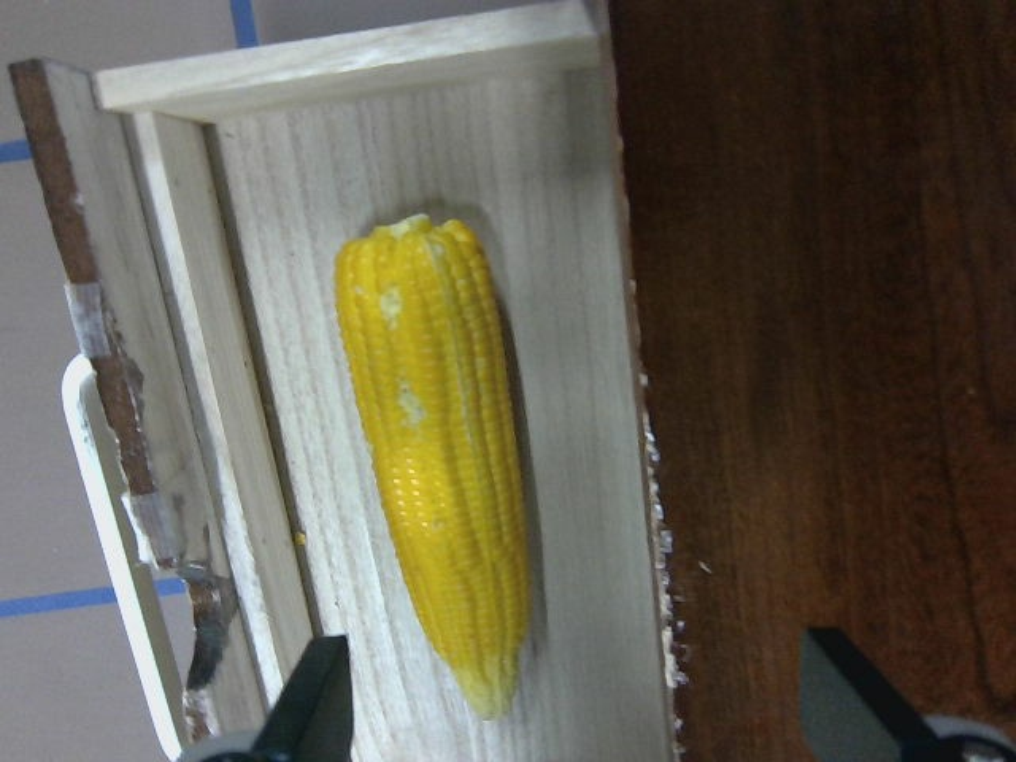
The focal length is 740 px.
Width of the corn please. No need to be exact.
Just about 48 mm.
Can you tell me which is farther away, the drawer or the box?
The drawer, by depth.
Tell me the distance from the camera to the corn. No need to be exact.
235 mm.
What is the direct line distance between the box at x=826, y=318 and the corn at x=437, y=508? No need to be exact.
Close to 128 mm.
